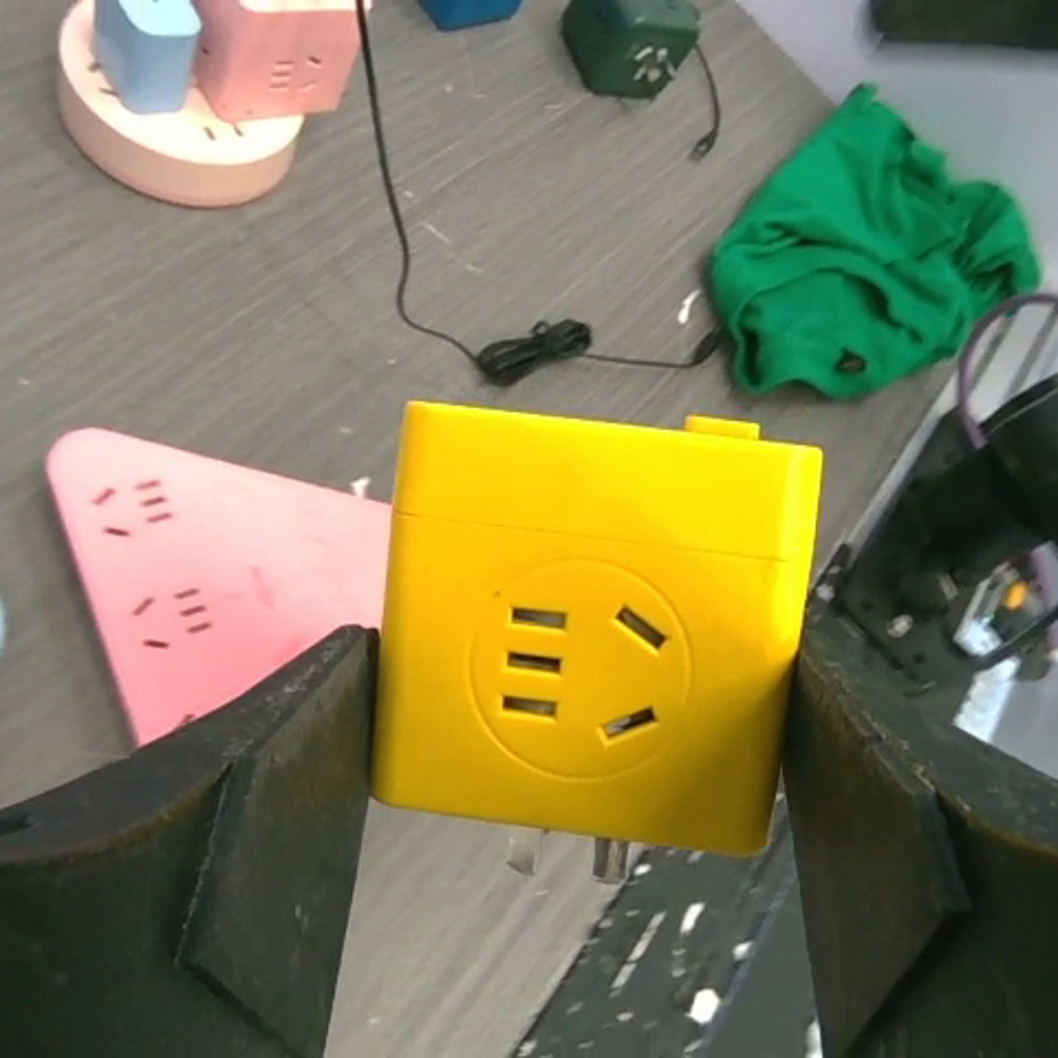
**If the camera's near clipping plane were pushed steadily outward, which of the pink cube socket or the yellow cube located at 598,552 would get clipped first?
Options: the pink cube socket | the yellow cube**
the yellow cube

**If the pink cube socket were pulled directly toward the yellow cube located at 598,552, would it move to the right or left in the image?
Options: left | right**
right

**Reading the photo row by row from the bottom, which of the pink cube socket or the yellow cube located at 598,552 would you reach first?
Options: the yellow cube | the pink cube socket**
the yellow cube

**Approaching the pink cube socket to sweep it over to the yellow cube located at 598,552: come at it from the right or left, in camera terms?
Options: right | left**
left

